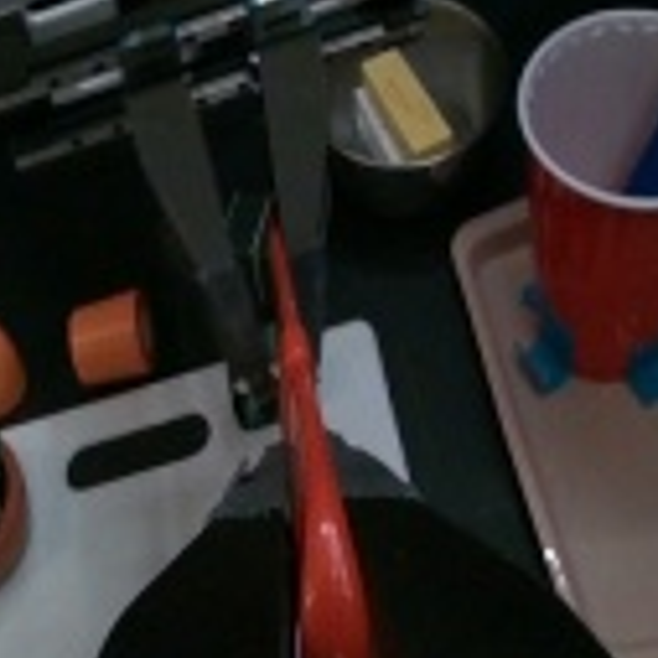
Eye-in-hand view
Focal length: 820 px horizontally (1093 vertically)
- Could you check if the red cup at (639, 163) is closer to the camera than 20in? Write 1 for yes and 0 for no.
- 1
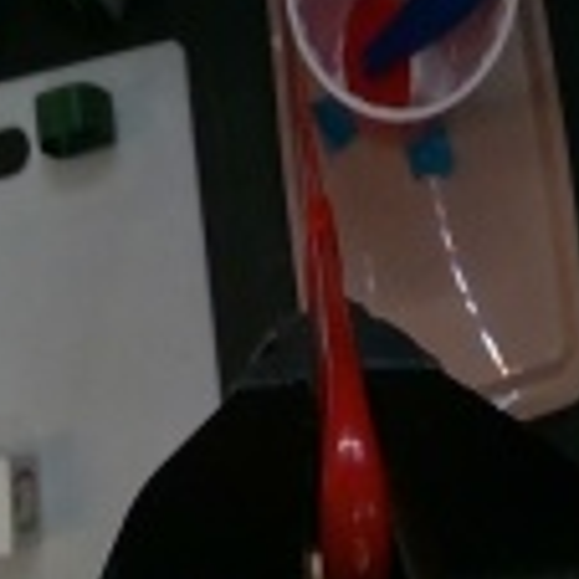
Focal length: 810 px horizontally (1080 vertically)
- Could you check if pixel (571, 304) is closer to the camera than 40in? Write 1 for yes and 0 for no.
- 1
